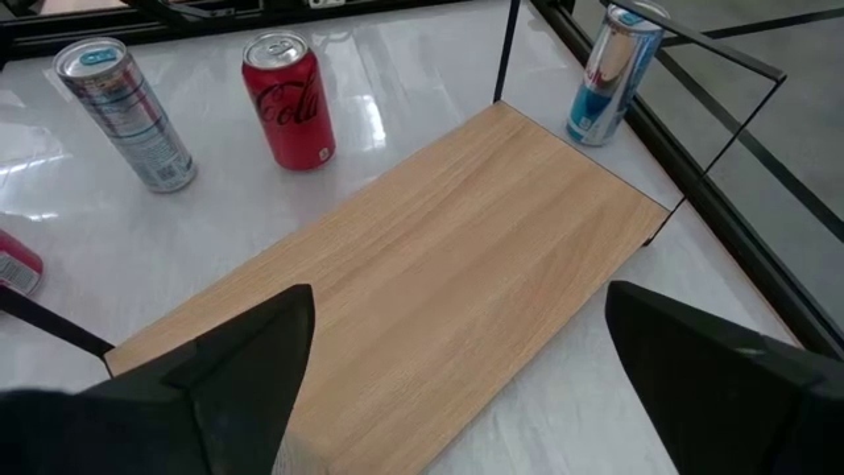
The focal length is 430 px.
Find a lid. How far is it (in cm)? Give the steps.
Location: (277, 48)
Opposite edges: (244, 54), (306, 45)
Span in the image = √((306 - 244)² + (54 - 45)²) = 63 px
Real span ≈ 5.2 cm
Depth = focal length · real span / span in the image = 430 · 5.2 / 63 = 35.5 cm
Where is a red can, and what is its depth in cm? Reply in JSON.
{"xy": [282, 79], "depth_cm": 35.4}
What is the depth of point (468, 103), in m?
0.521
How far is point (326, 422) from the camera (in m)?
0.270
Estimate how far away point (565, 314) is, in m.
0.310
